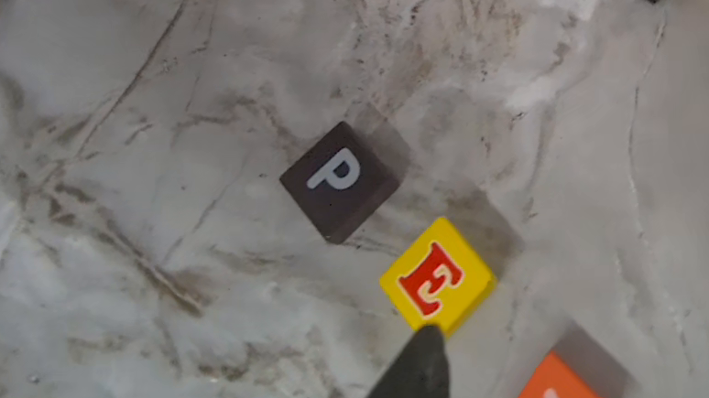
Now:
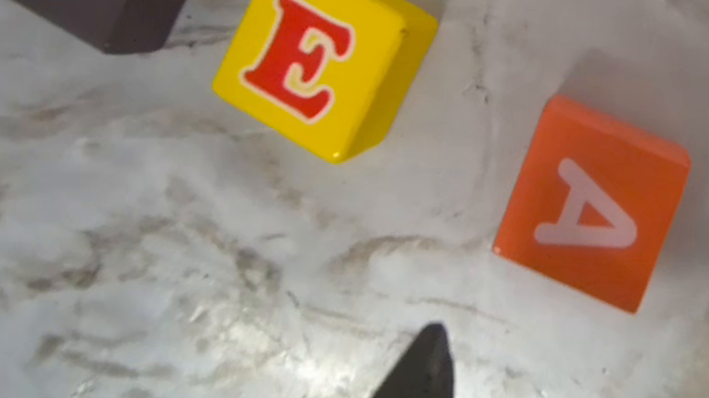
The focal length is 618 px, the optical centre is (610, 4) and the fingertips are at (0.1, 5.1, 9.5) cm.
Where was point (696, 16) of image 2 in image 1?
[642, 327]
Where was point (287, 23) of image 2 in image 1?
[431, 257]
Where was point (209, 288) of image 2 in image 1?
out of view
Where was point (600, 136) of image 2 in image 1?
[572, 381]
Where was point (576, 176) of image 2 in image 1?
out of view
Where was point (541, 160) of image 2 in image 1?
[537, 385]
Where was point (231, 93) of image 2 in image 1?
[388, 287]
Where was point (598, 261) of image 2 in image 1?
out of view
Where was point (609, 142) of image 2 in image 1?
[576, 387]
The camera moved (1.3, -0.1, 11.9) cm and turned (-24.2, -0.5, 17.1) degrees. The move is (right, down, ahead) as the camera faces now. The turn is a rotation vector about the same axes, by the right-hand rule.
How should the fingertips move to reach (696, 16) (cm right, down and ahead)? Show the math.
Same point in image 1: (642, 327)
Lens distortion: small
With the camera's turn undone = (642, 327) rotated by (24.2, 0.5, -17.1) degrees = (691, 23)
Parallax in y = 23 - 16 = 7 px, too small to triangulate
Depth ≈ 13.1 cm
Right of the camera = (x - centre x) * depth / focal length = (696 - 610) * 13.1 / 618 = 1.8 cm
Down from the camera = (y - centre y) * depth / focal length = (16 - 4) * 13.1 / 618 = 0.3 cm
From the fingertips = (right, down, depth) - fingertips = (1.8, 0.3, 13.1) - (0.1, 5.1, 9.5) = (1.7, -4.8, 3.6) cm
Between the fingers? no
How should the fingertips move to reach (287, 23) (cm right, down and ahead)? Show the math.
Same point in image 1: (431, 257)
Lens distortion: small
With the camera's turn undone = (431, 257) rotated by (24.2, 0.5, -17.1) degrees = (490, 23)
Parallax in x = 490 - 287 = 203 px
Pixels from centre = 490 - 610 = -120 px
Depth = (focal length * move right - pixels from centre * move ahead) / parallax = (618 * 1.3 - (-120) * 11.9) / 203 = (803.4 - (-1428)) / 203 = 2231.4 / 203 = 11.0 cm
Right of the camera = (x - centre x) * depth / focal length = (287 - 610) * 11.0 / 618 = -5.7 cm
Down from the camera = (y - centre y) * depth / focal length = (23 - 4) * 11.0 / 618 = 0.3 cm
From the fingertips = (right, down, depth) - fingertips = (-5.7, 0.3, 11.0) - (0.1, 5.1, 9.5) = (-5.8, -4.8, 1.5) cm
Between the fingers? no
